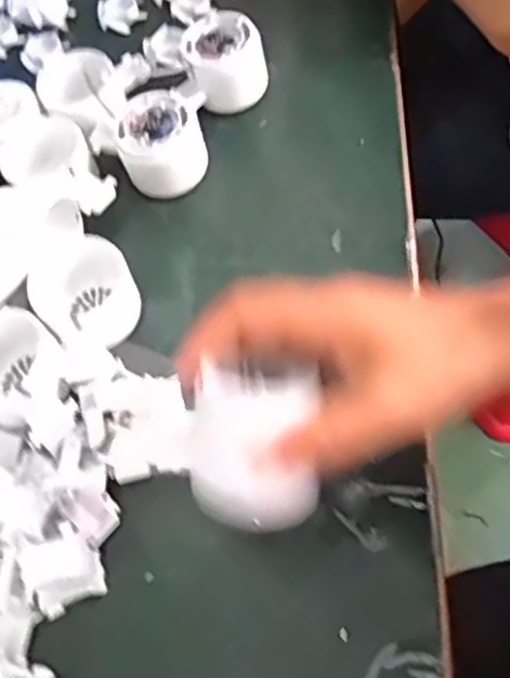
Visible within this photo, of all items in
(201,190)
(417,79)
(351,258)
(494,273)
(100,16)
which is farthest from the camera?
(494,273)

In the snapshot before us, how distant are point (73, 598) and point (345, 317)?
208mm

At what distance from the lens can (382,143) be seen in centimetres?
47.6

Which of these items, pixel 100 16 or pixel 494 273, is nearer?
pixel 100 16

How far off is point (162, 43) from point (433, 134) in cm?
30.8

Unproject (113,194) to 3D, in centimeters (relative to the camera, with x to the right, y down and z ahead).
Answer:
(-9.7, -10.2, 46.6)

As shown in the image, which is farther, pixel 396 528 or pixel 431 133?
pixel 431 133

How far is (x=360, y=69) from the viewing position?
513mm

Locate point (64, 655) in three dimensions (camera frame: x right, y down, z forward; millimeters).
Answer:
(-94, 153, 375)

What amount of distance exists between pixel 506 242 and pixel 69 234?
22.48 inches

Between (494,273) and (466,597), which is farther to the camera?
(494,273)

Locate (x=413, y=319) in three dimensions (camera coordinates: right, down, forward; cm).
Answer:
(6.8, -1.0, 29.6)

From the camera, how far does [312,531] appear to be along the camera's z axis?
14.99 inches

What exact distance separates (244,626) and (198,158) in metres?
0.290

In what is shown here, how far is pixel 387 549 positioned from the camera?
0.376m

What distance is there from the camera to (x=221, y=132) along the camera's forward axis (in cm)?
50.7

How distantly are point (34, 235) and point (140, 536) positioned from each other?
19.0cm

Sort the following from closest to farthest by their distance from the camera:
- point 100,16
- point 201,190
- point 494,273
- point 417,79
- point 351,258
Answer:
1. point 351,258
2. point 201,190
3. point 100,16
4. point 417,79
5. point 494,273

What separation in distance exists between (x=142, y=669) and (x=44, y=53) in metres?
0.458

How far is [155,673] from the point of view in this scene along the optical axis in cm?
36.8

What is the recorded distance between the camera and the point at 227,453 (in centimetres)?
29.6

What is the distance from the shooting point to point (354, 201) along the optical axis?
463 millimetres

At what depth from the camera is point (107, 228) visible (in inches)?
18.61
